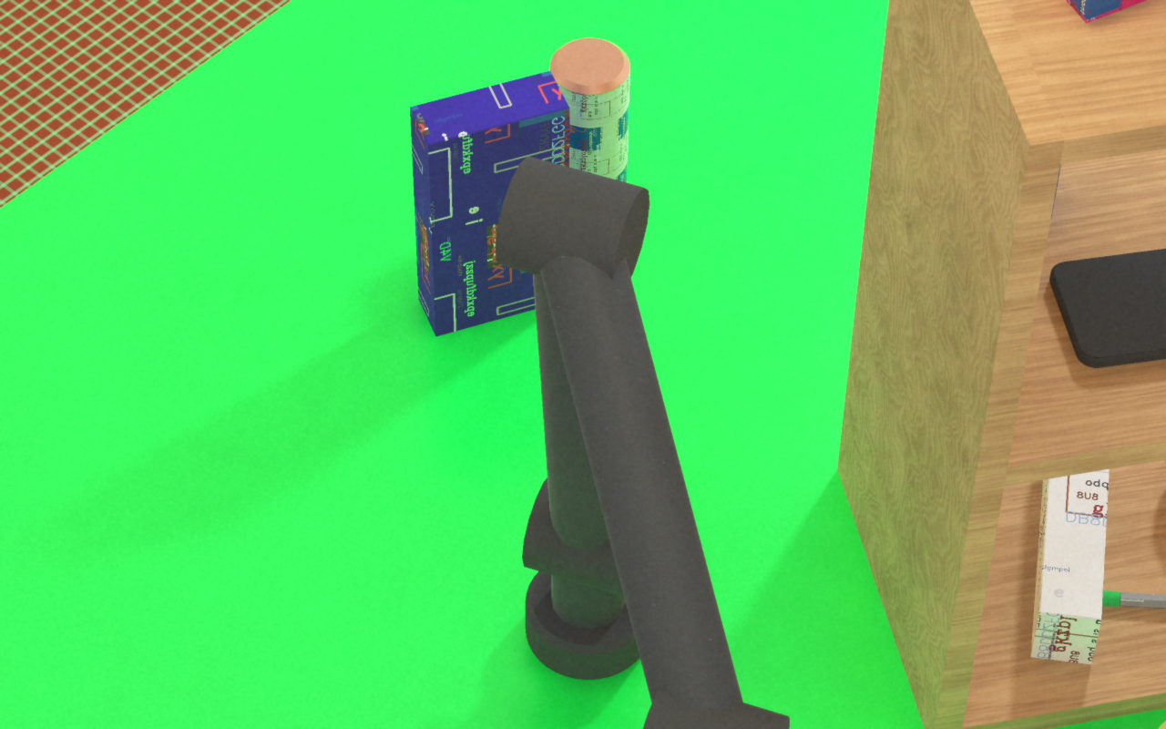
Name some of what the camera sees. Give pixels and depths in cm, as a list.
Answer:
- box (1070, 567): 197.2 cm

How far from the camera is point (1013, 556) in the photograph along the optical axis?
203.6cm

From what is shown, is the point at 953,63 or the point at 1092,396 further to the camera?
the point at 1092,396

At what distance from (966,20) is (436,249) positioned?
55.7 cm

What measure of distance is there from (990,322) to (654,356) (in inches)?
19.98

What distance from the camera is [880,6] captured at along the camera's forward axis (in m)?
2.379

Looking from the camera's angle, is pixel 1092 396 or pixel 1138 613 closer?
pixel 1092 396

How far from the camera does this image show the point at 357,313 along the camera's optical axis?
85.99 inches

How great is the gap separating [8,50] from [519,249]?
1.957m

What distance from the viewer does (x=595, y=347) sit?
5.413 feet

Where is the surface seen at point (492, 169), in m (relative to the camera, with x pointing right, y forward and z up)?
(-0.058, 2.068, 0.124)

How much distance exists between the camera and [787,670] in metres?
2.000

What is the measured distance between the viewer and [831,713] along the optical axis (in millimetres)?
1980

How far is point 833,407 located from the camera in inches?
84.04

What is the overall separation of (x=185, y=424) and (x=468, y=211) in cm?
23.3

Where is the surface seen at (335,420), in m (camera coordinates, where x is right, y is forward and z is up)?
(-0.161, 2.124, -0.037)

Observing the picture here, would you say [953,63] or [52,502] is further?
[52,502]

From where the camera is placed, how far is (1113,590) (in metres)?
2.020
